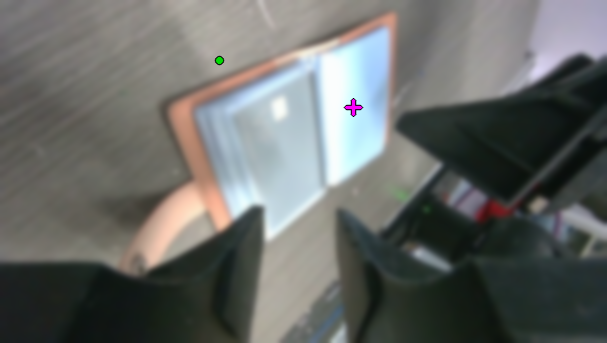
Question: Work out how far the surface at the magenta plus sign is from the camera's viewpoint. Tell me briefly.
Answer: That's 19.7 cm.

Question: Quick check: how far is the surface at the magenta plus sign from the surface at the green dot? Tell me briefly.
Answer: About 9.3 cm.

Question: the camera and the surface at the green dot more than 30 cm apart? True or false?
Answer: False

